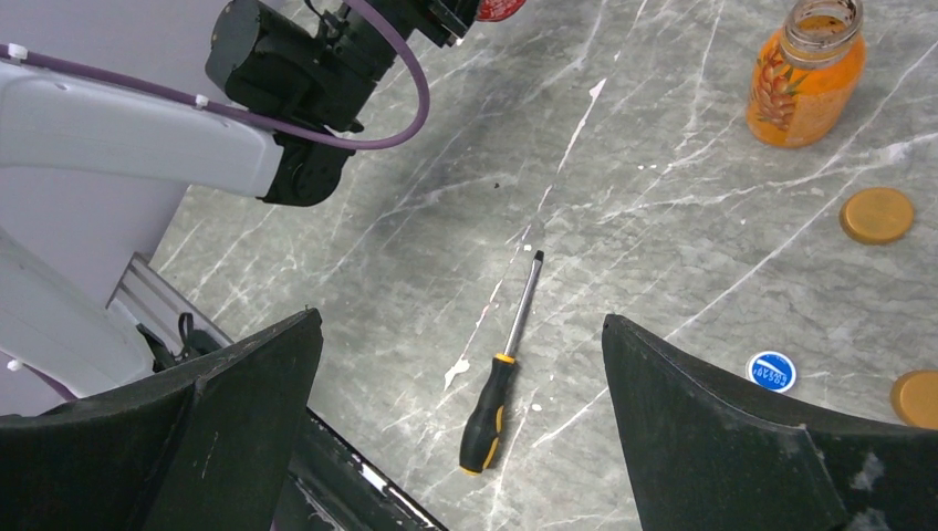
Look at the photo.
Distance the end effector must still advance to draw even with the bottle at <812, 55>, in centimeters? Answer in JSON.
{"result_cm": 20.1}
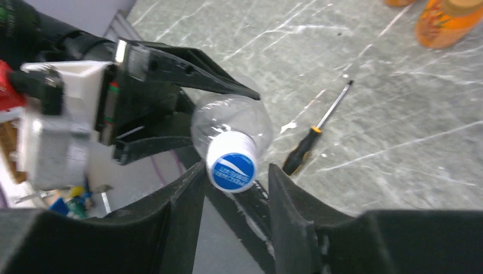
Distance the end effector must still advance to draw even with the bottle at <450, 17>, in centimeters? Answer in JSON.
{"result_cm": 20.8}
